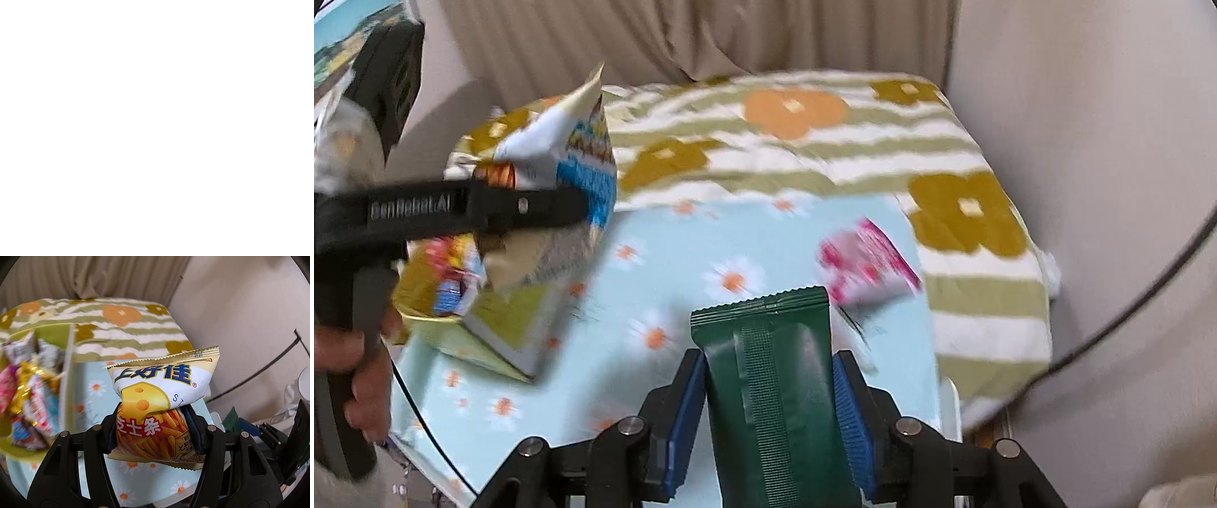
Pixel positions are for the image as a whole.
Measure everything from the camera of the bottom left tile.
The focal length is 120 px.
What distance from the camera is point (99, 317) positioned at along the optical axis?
704 millimetres

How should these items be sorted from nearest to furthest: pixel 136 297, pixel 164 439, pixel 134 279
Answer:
pixel 164 439
pixel 134 279
pixel 136 297

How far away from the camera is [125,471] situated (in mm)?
197

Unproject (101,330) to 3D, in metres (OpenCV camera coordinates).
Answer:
(-0.330, -0.270, 0.647)

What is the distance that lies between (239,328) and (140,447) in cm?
83.7

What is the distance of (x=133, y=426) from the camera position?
0.237 ft

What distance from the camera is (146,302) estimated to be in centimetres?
107.5

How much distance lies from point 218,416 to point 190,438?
1.005 feet

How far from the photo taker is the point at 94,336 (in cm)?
59.5

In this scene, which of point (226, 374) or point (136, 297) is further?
point (136, 297)

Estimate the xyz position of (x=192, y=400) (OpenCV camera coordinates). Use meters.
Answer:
(0.027, 0.019, 0.082)

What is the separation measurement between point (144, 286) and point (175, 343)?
2.721 ft

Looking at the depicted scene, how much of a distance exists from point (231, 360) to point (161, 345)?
1.609 ft

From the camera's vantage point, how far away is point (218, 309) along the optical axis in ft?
2.303

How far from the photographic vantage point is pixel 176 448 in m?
0.073

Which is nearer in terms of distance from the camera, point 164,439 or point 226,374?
point 164,439

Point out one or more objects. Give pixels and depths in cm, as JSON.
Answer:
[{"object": "green striped flower blanket", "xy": [126, 329], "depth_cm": 73.2}, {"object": "green box", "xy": [67, 356], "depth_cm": 18.2}]

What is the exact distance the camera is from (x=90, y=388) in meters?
0.284
